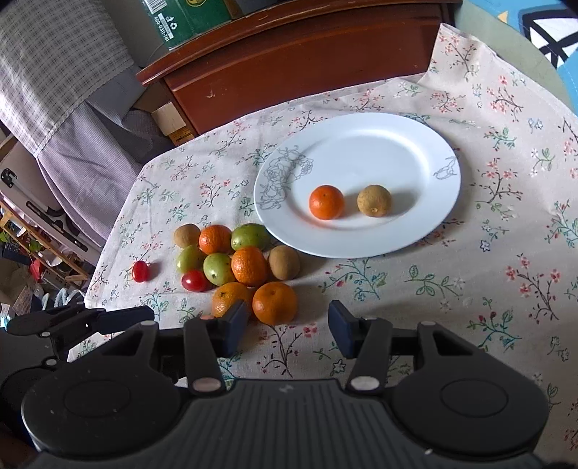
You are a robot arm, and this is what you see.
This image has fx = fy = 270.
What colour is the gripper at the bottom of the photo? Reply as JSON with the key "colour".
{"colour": "black"}
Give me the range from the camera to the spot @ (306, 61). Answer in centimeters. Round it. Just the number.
32
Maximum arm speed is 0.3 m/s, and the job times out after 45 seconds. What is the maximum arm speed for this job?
0.3 m/s
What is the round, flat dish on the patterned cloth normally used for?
It is a plate, normally used for serving or holding food.
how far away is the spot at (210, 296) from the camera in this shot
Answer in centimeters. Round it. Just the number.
23
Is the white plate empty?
No, there are two small round items on the plate.
